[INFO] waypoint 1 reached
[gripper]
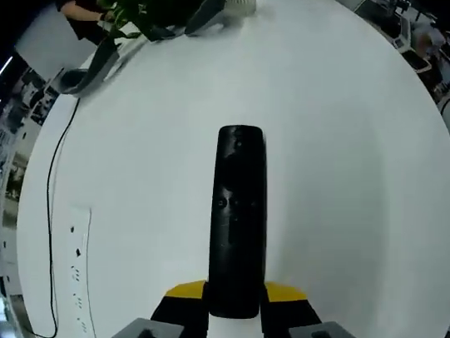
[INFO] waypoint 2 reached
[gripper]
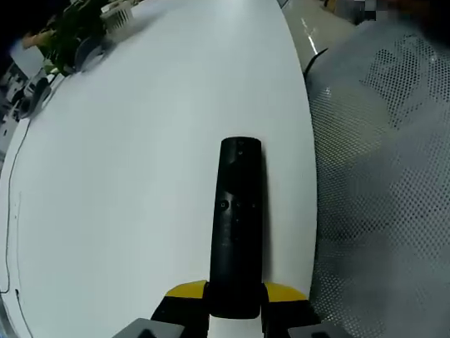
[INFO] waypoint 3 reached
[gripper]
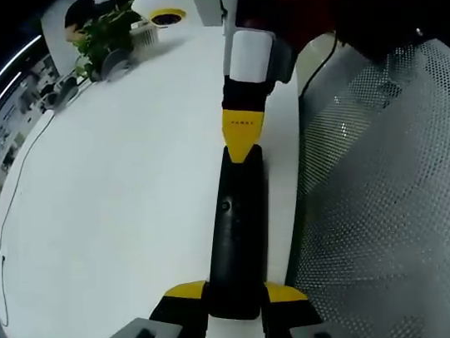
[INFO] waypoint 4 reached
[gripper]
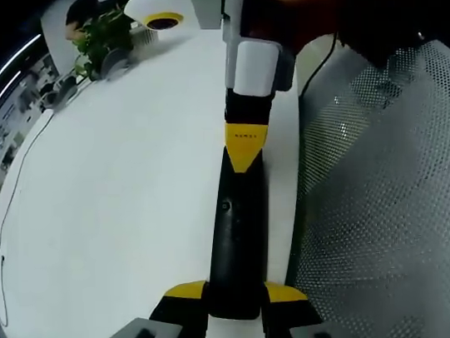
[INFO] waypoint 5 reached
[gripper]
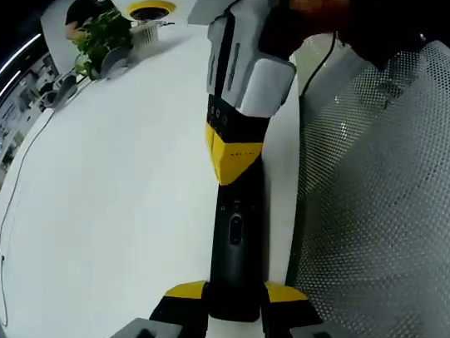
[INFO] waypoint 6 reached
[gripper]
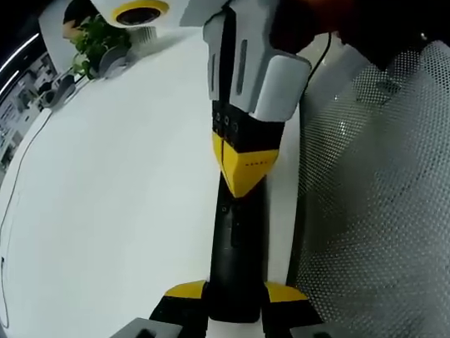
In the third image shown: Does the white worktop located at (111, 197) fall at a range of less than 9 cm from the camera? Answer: nope
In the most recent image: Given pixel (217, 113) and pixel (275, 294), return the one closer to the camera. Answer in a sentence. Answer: Of the two, pixel (217, 113) and pixel (275, 294), the one nearest the camera is pixel (275, 294).
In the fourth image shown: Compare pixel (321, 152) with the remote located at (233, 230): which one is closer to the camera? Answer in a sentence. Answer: From the camera's viewpoint, the closer of pixel (321, 152) and the remote located at (233, 230) is the remote located at (233, 230).
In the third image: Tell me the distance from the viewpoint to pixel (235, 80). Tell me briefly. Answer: Pixel (235, 80) sits 8.8 cm from the camera.
